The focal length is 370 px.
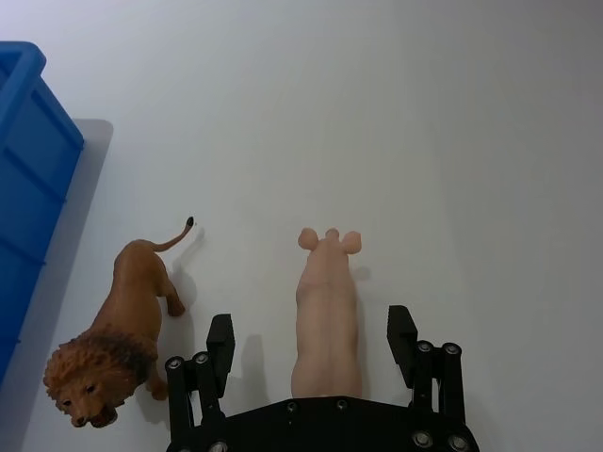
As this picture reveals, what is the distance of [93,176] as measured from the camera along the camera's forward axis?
0.867ft

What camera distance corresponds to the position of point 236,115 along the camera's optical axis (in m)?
0.289

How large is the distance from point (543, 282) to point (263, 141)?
0.661ft

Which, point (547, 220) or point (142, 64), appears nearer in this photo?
point (547, 220)

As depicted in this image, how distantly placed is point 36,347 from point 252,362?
0.122m

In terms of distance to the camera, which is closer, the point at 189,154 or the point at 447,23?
the point at 189,154

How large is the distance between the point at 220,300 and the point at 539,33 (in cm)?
34.5

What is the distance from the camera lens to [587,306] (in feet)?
0.660

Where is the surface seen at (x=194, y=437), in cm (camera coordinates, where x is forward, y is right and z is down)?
(10.4, -3.0, 6.0)

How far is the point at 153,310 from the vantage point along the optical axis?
173 mm

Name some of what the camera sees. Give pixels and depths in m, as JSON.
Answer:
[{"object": "lion", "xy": [122, 329], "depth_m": 0.154}, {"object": "box", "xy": [28, 187], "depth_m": 0.218}]

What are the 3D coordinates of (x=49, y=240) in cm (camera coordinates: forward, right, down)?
(23.7, -16.1, 0.9)

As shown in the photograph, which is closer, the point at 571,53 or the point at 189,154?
the point at 189,154

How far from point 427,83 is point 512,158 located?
91mm

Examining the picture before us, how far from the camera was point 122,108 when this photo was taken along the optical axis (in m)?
0.298

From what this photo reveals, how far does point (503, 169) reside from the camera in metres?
0.250

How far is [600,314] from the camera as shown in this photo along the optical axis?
0.653 ft

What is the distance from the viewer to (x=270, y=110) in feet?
0.952
